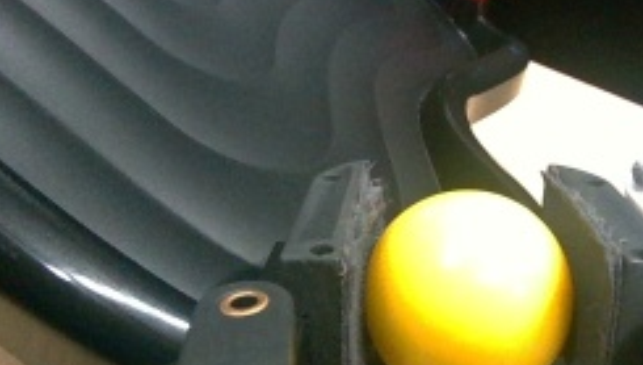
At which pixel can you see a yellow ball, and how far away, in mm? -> (468,295), 80 mm
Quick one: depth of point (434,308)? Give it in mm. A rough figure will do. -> Close to 81 mm.
